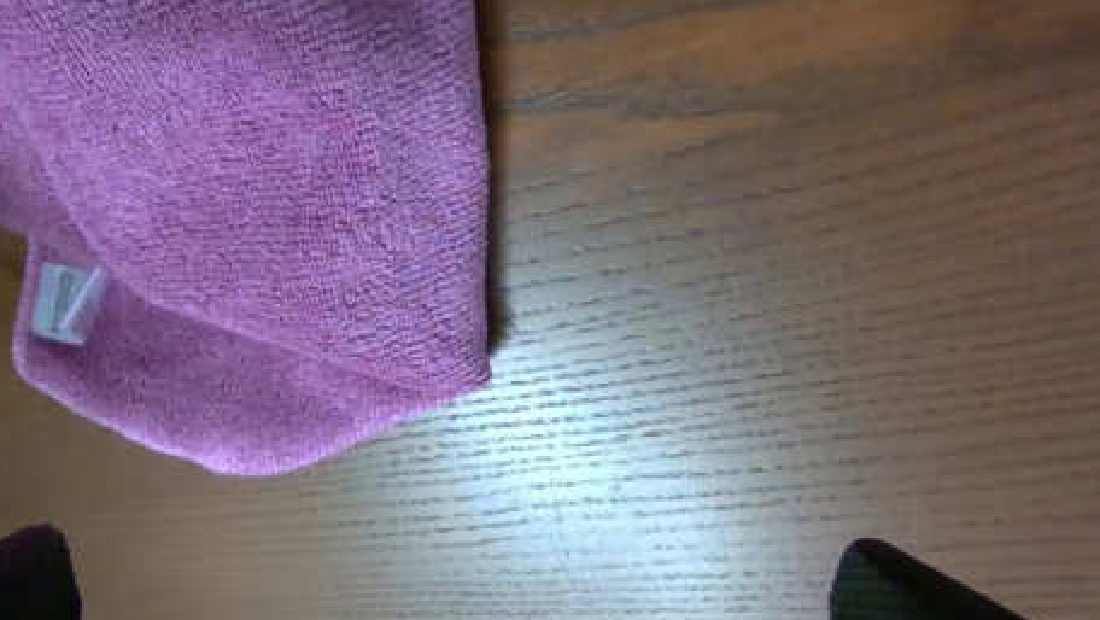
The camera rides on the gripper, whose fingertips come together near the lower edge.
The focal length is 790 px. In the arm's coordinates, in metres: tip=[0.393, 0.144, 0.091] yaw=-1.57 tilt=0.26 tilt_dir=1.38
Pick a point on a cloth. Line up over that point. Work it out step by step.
Cloth: pixel (145, 61)
Spot straight below the gripper: (556, 301)
Gap right in the image ≈ -0.078 m
Gap up in the image ≈ 0.055 m
Image right, in the arm's axes = (cos(yaw), sin(yaw)) = (cos(-1.57), sin(-1.57)) = (0.001, -1.000)
Image up, in the arm's axes = (-sin(yaw), cos(yaw)) = (1.000, 0.001)
Move = gap right × image right + gap up × image up = -0.078 × (0.001, -1.000) + 0.055 × (1.000, 0.001) = (0.055, 0.078) m
Goal = tip + move = (0.393, 0.144) + (0.055, 0.078) = (0.448, 0.222) m
Distance to move = √(0.055² + 0.078²) = 0.095 m
Already lined up (within 0.02 m)? 0.095 ≥ 0.02, so no
